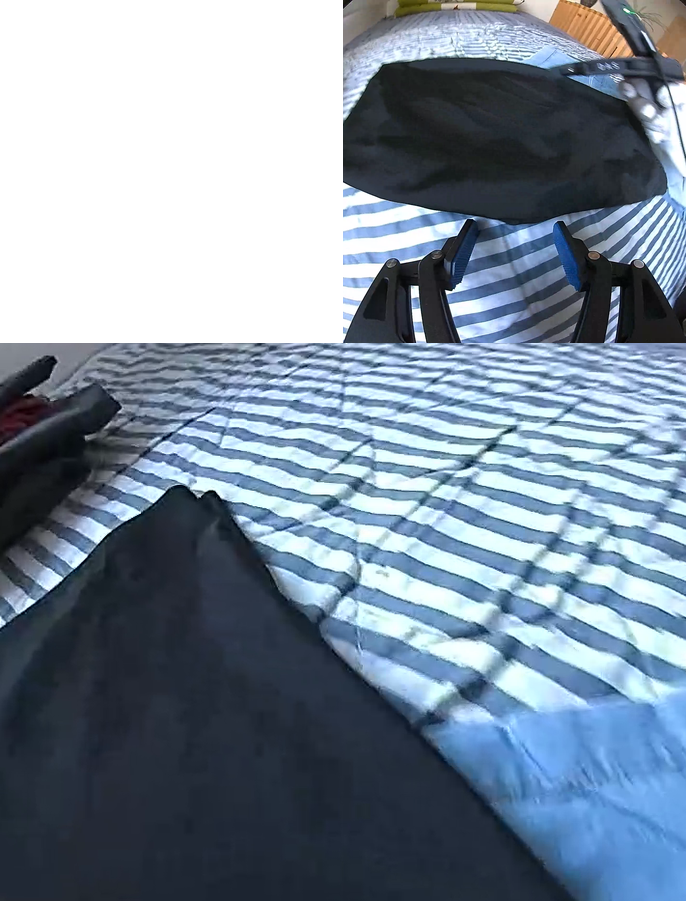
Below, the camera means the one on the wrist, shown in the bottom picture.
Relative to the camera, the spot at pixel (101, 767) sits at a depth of 8 inches.
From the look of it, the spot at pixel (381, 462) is 13 inches from the camera.
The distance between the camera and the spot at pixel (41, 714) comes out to 9 inches.
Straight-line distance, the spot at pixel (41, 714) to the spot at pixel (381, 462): 8 inches.
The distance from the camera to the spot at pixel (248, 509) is 13 inches.
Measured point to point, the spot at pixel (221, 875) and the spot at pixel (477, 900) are 3 inches apart.
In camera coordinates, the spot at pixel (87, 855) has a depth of 7 inches.
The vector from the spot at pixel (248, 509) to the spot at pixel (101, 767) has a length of 6 inches.
